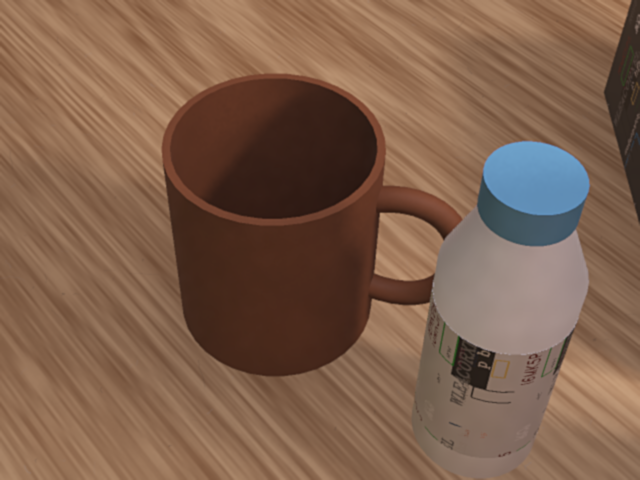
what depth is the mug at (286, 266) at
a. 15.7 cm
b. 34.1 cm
b

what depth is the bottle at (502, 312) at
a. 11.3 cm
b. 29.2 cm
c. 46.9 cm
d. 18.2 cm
b

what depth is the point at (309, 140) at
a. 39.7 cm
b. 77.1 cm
a

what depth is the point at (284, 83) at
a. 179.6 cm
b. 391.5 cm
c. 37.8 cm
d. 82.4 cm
c

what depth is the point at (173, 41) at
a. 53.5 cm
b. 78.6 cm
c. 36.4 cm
a

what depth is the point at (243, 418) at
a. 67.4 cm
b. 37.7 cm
b

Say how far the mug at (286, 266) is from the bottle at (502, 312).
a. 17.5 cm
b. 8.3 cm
b

